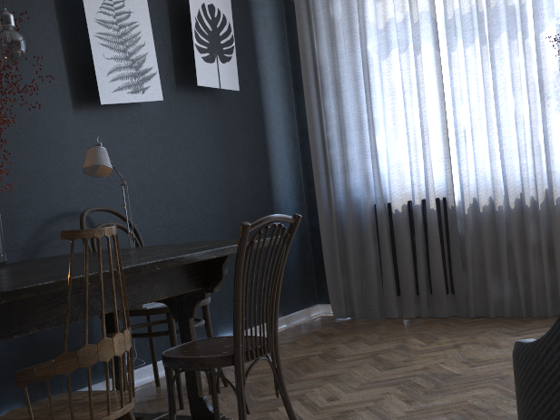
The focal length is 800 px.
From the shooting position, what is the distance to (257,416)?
3187 mm

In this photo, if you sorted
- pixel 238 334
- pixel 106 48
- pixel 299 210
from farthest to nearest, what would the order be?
pixel 299 210
pixel 106 48
pixel 238 334

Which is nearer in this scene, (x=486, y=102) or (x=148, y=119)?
(x=148, y=119)

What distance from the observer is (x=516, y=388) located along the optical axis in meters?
1.42

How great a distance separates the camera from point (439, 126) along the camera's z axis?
4902 mm

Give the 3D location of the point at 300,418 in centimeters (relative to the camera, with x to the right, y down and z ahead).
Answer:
(8, 81, 309)

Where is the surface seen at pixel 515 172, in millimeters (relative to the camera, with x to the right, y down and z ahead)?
(1355, -211, 4654)

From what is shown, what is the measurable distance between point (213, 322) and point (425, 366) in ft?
4.58

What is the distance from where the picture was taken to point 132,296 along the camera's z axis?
265 cm

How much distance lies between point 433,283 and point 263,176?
4.17 ft

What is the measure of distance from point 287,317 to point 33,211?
83.5 inches

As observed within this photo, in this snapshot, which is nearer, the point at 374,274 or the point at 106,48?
the point at 106,48

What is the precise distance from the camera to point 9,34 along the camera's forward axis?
2.76 metres

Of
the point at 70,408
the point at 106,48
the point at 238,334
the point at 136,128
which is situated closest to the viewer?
the point at 70,408

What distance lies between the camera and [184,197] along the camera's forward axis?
452 centimetres

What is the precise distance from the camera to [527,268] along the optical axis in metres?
4.66

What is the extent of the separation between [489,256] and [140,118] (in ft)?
7.08

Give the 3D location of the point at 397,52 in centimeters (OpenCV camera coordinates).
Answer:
(72, -96, 503)

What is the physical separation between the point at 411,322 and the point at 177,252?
2.59 meters

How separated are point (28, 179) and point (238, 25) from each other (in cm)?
201

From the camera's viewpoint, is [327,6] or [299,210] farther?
[299,210]

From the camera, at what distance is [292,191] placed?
5.49m

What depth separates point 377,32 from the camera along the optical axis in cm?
506
